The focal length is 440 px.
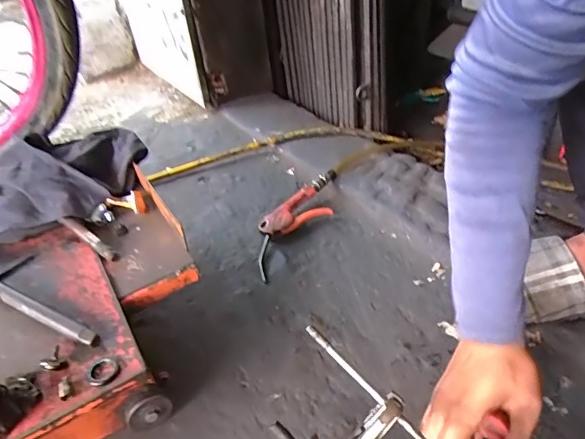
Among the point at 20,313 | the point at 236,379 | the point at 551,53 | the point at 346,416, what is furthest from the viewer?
the point at 236,379

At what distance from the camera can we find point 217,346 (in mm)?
583

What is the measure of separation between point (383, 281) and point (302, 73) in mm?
709

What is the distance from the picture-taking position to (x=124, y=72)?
154.9 centimetres

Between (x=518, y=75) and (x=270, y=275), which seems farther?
(x=270, y=275)

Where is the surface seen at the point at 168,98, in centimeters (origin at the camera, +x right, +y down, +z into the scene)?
(-38.1, -37.1, 134.1)

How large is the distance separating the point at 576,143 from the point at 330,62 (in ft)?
2.27

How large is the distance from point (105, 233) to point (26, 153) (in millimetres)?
168

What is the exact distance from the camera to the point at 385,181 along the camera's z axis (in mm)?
791

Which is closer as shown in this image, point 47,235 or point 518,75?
point 518,75

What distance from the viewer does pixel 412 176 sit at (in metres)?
0.79

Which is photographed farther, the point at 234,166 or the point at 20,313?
the point at 234,166

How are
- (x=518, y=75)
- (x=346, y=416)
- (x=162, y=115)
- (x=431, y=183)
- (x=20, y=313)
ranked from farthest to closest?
(x=162, y=115) → (x=431, y=183) → (x=346, y=416) → (x=20, y=313) → (x=518, y=75)

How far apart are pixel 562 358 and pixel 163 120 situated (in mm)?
1074

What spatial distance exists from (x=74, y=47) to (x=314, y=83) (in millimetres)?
647

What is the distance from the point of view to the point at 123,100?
4.557 feet

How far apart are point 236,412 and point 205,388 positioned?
53 mm

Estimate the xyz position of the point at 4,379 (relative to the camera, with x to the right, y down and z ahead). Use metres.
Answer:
(-0.252, 0.140, 0.381)

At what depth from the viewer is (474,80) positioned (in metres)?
0.38

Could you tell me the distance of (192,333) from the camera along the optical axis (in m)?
0.60

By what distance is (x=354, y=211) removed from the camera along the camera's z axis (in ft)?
2.55

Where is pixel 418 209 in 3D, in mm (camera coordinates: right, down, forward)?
(209, -16, 720)

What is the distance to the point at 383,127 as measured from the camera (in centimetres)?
103.0
